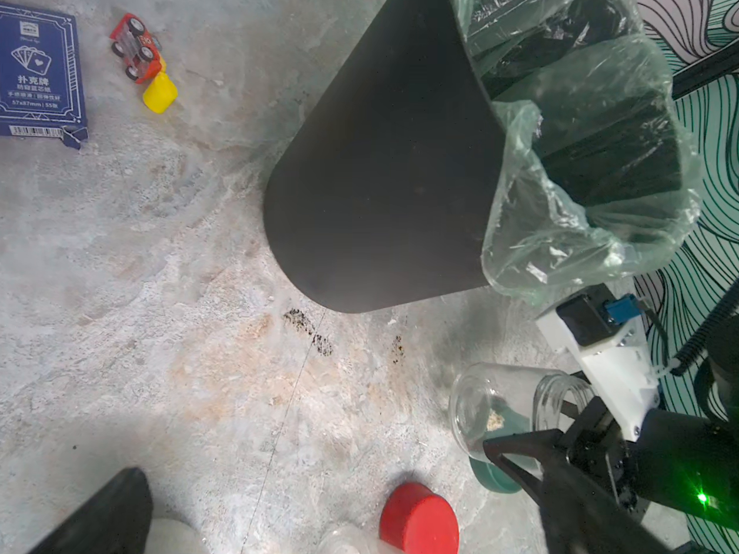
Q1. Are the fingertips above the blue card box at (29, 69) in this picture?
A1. No

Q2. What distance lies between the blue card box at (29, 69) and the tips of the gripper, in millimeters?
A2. Approx. 341 mm

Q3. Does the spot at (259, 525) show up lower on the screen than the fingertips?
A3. Yes

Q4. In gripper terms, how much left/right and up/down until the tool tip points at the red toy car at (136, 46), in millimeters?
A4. 170 mm left and 84 mm up

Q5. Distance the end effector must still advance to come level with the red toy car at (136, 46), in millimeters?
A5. Approx. 297 mm

